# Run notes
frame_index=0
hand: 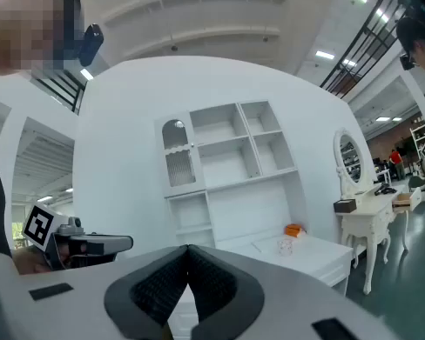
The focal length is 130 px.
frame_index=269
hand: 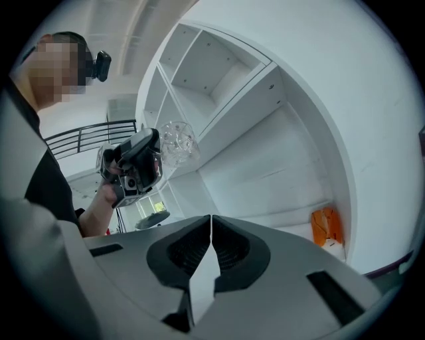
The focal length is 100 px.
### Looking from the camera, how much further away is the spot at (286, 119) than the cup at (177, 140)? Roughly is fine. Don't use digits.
twelve centimetres

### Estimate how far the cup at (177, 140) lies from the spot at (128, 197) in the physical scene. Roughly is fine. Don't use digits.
sixteen centimetres

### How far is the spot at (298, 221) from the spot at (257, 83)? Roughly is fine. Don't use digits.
fifty-four centimetres

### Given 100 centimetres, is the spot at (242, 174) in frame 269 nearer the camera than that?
yes

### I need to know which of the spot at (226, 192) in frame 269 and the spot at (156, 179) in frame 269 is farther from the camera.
the spot at (226, 192) in frame 269

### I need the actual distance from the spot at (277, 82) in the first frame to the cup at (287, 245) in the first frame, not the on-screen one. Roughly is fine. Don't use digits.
one hundred seventy-three centimetres

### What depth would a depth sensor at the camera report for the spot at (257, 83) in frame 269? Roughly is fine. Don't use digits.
sixteen centimetres

